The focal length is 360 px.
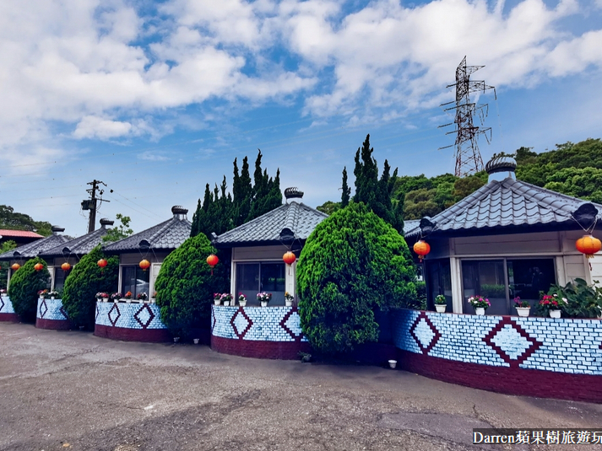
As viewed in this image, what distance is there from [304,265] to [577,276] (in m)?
5.58

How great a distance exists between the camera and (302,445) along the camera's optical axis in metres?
4.84

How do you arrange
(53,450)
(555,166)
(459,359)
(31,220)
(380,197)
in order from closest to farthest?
(53,450), (459,359), (380,197), (555,166), (31,220)

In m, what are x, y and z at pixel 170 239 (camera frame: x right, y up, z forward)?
(-5.16, -0.57, 14.42)

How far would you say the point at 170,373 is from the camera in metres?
8.61

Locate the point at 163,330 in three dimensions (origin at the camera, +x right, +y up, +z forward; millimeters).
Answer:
(-4809, -3688, 12684)

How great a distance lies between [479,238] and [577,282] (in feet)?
6.13

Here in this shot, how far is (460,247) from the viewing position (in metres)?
8.04

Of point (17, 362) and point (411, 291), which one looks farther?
point (17, 362)

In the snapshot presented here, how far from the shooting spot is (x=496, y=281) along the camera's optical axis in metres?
7.70

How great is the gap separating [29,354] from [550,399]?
13.5m

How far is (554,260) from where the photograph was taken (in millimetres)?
7245

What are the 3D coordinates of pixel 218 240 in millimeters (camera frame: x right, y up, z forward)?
(-2541, -468, 11143)

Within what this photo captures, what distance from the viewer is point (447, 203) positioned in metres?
29.4

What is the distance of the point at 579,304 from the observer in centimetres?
646

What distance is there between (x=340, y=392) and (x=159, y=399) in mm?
3411

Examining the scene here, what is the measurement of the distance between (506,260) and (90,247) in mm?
17643

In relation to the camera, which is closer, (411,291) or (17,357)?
(411,291)

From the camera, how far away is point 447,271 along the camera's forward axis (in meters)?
8.46

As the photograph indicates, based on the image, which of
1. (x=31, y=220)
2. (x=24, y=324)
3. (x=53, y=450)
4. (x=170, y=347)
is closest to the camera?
(x=53, y=450)

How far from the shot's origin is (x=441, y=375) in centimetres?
745

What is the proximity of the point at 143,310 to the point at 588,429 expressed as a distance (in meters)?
12.3
